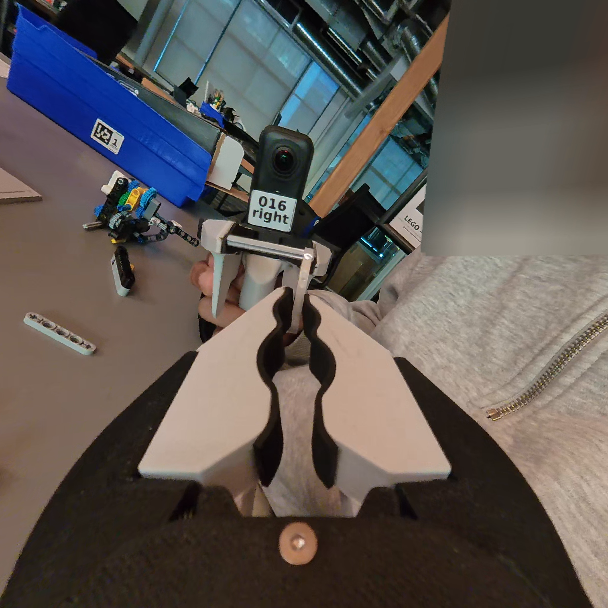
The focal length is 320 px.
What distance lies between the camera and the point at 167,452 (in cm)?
6.6

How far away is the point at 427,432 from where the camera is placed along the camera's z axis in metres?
0.071

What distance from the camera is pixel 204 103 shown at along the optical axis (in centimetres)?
239.2

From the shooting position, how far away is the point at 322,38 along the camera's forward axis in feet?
16.365

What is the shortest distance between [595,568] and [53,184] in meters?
0.466

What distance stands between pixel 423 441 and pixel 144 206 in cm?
33.6

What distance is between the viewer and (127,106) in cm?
48.2

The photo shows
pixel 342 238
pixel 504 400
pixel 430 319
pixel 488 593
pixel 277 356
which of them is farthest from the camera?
pixel 342 238

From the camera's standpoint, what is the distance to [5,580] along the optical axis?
0.322 feet

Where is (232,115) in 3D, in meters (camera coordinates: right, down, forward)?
(-0.543, -1.430, 2.565)

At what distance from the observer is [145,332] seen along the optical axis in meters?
0.242

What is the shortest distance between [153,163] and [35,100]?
0.548 feet

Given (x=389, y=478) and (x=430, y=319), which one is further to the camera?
(x=430, y=319)

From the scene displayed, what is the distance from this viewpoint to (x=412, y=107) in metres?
4.617

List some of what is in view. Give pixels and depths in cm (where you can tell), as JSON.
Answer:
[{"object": "blue bin", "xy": [106, 121], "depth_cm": 49.0}, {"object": "grey holed beam", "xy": [59, 334], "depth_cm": 18.9}, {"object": "grey table", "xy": [1, 375], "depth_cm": 14.9}, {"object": "partly built lego model", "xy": [131, 213]}]

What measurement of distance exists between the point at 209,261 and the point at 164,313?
0.230 ft

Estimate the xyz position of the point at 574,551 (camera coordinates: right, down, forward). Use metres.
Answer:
(0.091, 0.084, 0.104)

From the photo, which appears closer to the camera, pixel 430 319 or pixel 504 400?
pixel 504 400
